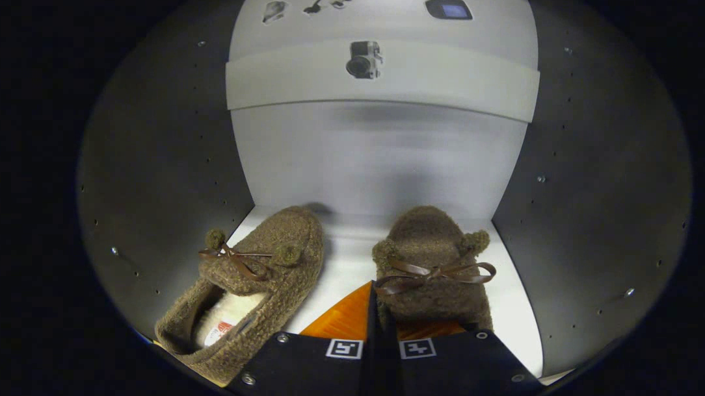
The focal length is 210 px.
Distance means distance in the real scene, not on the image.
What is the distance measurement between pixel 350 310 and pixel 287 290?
5.1 cm

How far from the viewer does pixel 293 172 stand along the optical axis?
24.5 cm

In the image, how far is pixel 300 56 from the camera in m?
0.160

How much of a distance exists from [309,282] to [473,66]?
0.262 metres

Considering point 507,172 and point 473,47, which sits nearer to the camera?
point 473,47

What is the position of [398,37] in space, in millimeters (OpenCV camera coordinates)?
(35, -168, 137)

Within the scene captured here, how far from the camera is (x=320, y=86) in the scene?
17.8 cm

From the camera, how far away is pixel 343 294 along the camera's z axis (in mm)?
177

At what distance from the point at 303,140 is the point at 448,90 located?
15.7 centimetres

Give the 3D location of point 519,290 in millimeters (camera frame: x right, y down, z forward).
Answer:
(168, 113, 149)

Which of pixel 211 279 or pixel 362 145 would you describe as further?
pixel 362 145

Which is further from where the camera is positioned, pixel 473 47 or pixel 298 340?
pixel 473 47

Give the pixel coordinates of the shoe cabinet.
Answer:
[153,167]

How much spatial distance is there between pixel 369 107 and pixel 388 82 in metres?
0.033

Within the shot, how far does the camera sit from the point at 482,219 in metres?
0.246

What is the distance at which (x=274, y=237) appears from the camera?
0.541 ft

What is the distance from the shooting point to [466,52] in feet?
0.429

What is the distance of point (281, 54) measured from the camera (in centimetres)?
16.0
